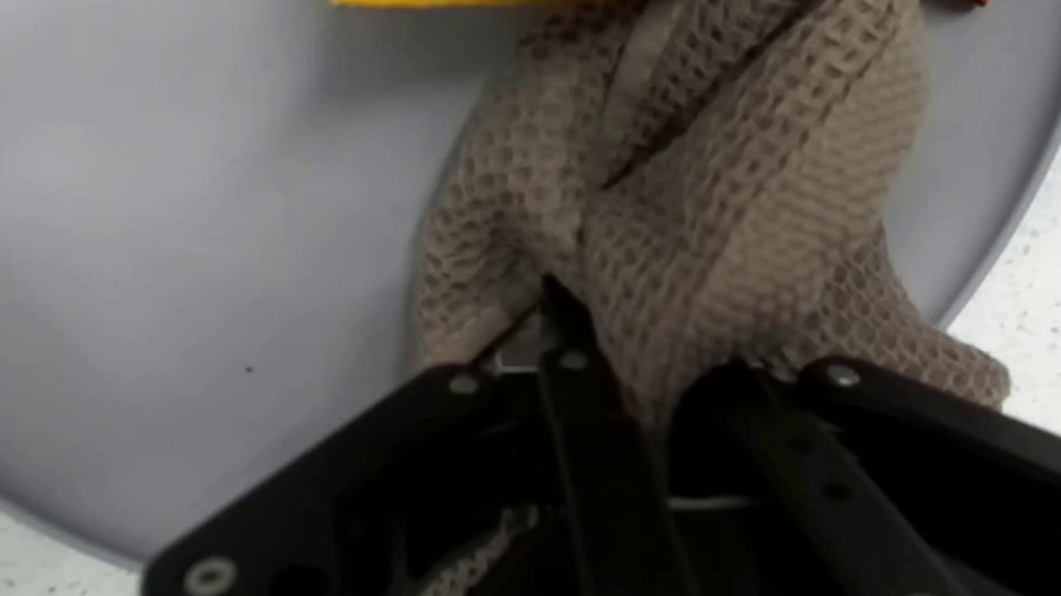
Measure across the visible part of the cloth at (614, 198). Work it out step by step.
Real span ≈ 8.3 cm
Endpoints: (429, 218), (896, 169)
Span in the image = √((896 - 429)² + (218 - 169)²) = 470 px
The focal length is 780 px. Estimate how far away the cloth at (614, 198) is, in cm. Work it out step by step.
Depth = focal length · real span / span in the image = 780 · 8.3 / 470 = 13.8 cm
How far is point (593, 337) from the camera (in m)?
0.13
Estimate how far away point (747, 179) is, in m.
0.12
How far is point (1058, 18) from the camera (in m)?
0.17
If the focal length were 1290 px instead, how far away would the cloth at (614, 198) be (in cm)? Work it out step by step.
Depth = focal length · real span / span in the image = 1290 · 8.3 / 470 = 22.8 cm
